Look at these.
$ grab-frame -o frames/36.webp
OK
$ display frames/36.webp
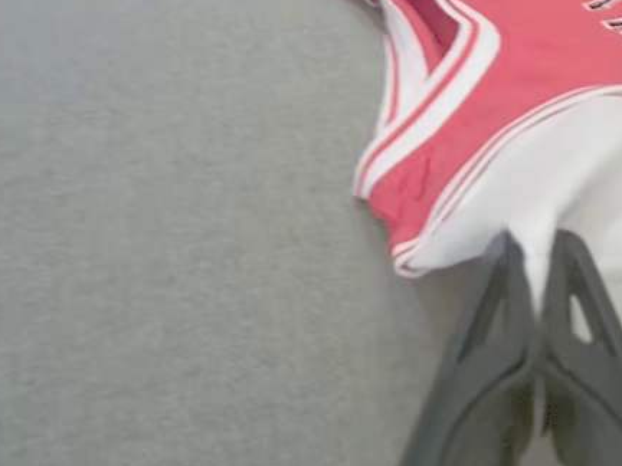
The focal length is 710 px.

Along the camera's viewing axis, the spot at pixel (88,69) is 362 millimetres out.
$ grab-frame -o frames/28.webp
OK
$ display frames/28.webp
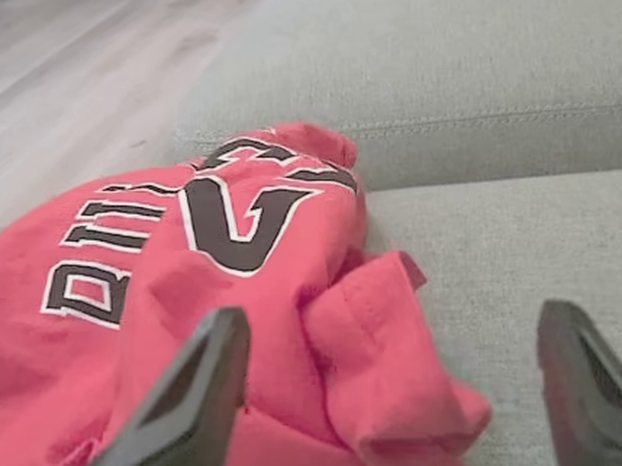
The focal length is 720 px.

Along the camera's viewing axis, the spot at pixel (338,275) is 211 millimetres out.
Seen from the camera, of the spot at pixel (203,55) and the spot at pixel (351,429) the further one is the spot at pixel (203,55).
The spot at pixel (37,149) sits 1588 millimetres from the camera.
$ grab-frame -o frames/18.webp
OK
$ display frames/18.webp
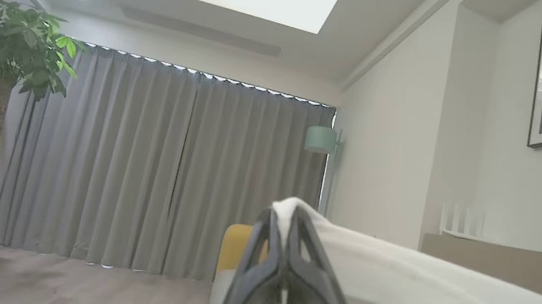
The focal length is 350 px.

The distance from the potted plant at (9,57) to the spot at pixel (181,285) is 2226 millimetres.
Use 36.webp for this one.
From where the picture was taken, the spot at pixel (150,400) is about 237 millimetres away.
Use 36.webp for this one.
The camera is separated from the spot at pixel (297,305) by 248 millimetres.
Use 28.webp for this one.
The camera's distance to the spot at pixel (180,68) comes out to 1899 millimetres.
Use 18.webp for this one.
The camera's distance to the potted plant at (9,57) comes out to 2595 millimetres.
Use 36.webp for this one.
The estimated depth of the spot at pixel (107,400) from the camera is 240 millimetres.
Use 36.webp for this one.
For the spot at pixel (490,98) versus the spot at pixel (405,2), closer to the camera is the spot at pixel (490,98).
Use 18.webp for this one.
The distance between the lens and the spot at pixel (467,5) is 1935 millimetres.
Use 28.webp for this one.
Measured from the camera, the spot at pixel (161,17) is 2373 millimetres away.
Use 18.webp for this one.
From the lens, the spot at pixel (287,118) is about 3794 millimetres away.
